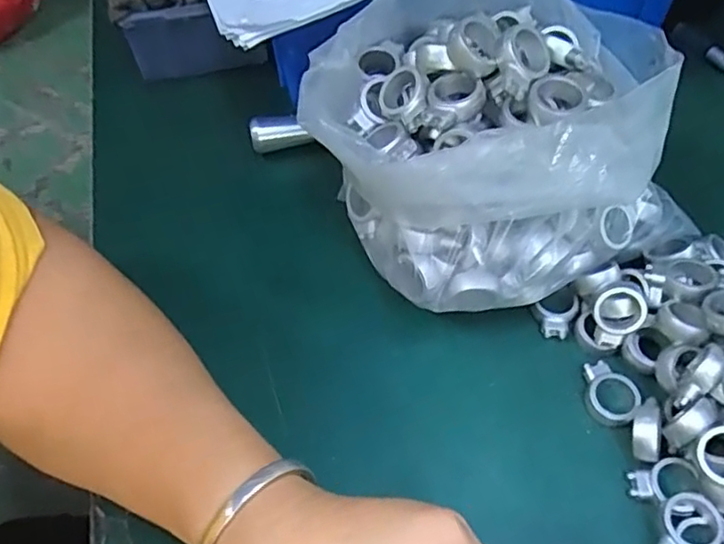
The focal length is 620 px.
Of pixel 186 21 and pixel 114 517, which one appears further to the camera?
pixel 186 21

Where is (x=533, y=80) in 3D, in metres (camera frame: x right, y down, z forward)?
(0.076, -0.085, 0.275)

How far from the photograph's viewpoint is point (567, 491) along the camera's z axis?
0.284 metres

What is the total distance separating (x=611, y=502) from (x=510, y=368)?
8.2cm

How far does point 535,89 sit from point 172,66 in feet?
0.931

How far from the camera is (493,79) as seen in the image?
0.287m

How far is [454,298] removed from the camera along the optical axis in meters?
0.306

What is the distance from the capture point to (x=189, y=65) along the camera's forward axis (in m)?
0.455

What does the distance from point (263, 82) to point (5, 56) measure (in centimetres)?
177.5

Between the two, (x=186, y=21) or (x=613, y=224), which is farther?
(x=186, y=21)

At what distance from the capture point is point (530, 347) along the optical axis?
0.330 meters

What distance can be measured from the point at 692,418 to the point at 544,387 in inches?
2.82

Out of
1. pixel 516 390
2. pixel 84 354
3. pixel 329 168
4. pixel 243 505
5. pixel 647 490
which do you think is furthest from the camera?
pixel 329 168

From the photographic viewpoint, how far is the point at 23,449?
0.271 metres

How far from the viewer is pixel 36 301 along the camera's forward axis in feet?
0.860

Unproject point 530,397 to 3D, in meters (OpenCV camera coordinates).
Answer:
(0.088, 0.066, 0.316)

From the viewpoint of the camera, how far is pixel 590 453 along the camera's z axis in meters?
0.294

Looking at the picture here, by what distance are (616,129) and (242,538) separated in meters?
0.213

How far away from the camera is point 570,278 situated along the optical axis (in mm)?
321

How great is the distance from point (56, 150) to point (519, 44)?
5.235 feet

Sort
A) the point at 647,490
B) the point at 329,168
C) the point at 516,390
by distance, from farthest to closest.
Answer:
the point at 329,168 > the point at 516,390 > the point at 647,490

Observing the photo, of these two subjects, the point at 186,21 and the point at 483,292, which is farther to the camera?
the point at 186,21

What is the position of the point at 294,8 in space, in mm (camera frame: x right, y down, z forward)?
(-35, -140, 340)
